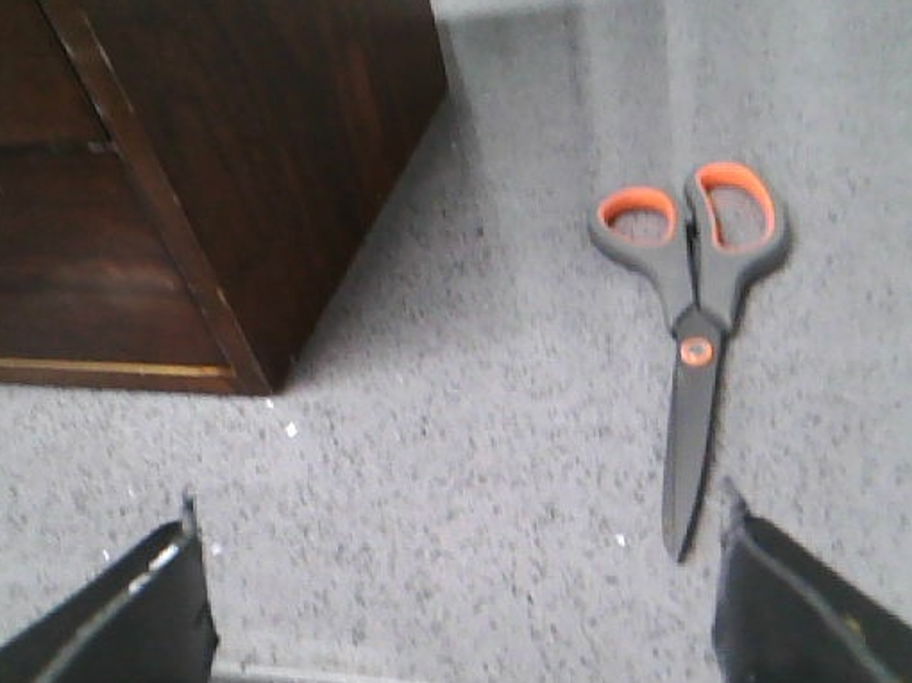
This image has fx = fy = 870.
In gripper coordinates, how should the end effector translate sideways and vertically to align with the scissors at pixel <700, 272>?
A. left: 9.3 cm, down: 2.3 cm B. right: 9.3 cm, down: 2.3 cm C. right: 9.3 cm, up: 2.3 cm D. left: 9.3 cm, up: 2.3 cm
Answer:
B
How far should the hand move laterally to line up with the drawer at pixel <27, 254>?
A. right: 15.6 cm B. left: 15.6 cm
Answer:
B
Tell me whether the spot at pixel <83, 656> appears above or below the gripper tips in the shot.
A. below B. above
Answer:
A
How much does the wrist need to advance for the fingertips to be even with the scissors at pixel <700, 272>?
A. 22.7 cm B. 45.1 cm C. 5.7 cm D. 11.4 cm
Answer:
A
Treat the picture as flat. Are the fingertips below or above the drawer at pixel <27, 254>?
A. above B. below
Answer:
B
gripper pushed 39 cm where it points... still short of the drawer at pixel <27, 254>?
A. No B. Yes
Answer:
A
